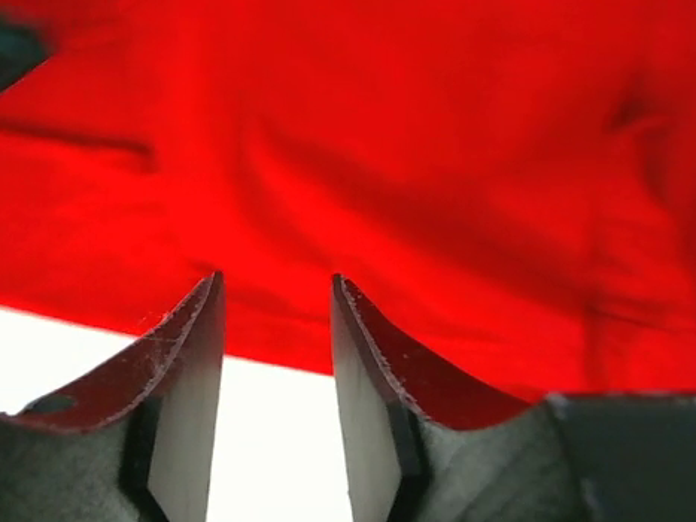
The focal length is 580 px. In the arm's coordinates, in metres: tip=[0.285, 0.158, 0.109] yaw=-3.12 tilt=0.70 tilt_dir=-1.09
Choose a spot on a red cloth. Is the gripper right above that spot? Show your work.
Red cloth: pixel (456, 78)
Going straight down, the gripper lands at: (357, 208)
Offset right in the picture ≈ 0.035 m
Offset up in the picture ≈ 0.051 m
Picture right, in the arm's axes = (cos(yaw), sin(yaw)) = (cos(-3.12), sin(-3.12)) = (-1.000, -0.022)
Picture up, in the arm's axes = (-sin(yaw), cos(yaw)) = (0.022, -1.000)
Move = offset right × picture right + offset up × picture up = 0.035 × (-1.000, -0.022) + 0.051 × (0.022, -1.000) = (-0.034, -0.052) m
Goal = tip + move = (0.285, 0.158) + (-0.034, -0.052) = (0.251, 0.106) m
Length of the move = √((-0.034)² + (-0.052)²) = 0.062 m
Lined up (within 0.02 m)? 0.062 ≥ 0.02, so no
